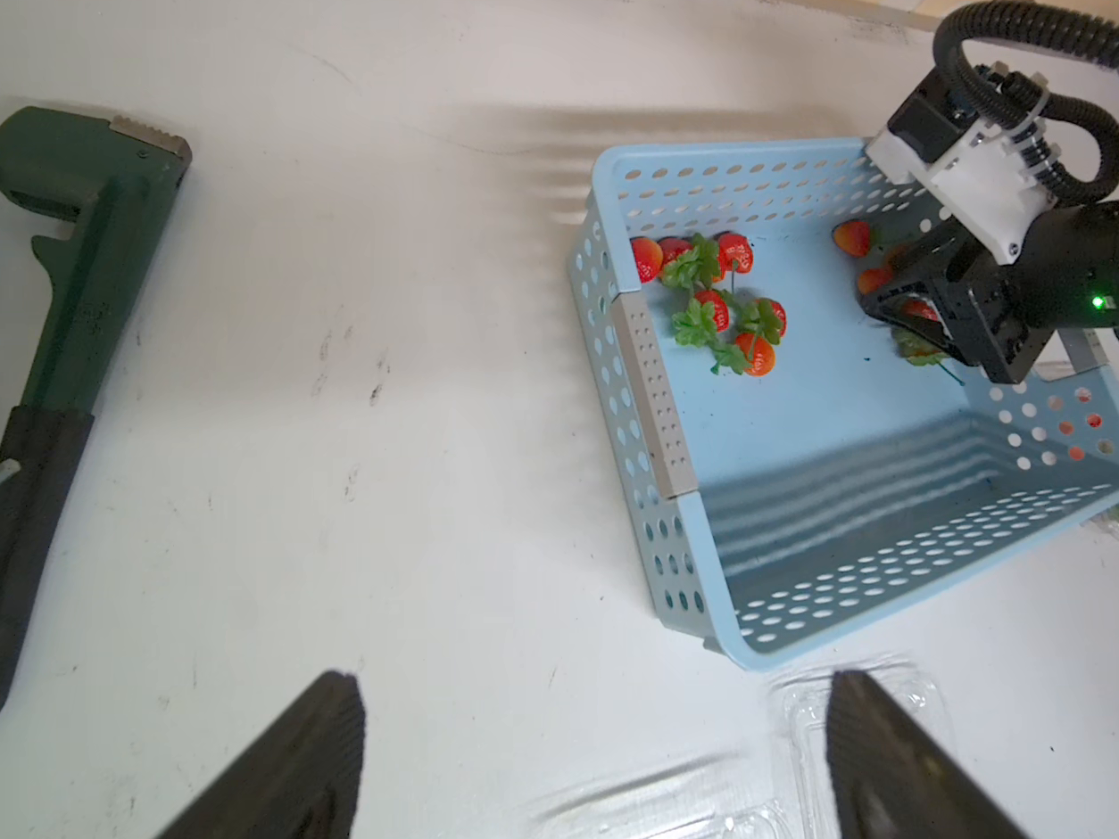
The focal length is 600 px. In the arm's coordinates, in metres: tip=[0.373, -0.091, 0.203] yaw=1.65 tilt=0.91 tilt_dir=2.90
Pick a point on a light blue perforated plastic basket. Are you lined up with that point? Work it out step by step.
Light blue perforated plastic basket: pixel (833, 485)
Spot straight below the gripper: (432, 646)
Error right in the image ≈ 0.223 m
Error up in the image ≈ 0.078 m
Image right, in the arm's axes = (cos(yaw), sin(yaw)) = (cos(1.65), sin(1.65)) = (-0.079, 0.997)
Image up, in the arm's axes = (-sin(yaw), cos(yaw)) = (-0.997, -0.079)
Move = error right · image right + error up · image up = 0.223 · (-0.079, 0.997) + 0.078 · (-0.997, -0.079) = (-0.095, 0.216) m
Target = tip + move = (0.373, -0.091) + (-0.095, 0.216) = (0.278, 0.125) m
Distance to move = √((-0.095)² + 0.216²) = 0.236 m
Lined up (within 0.02 m)? 0.236 ≥ 0.02, so no
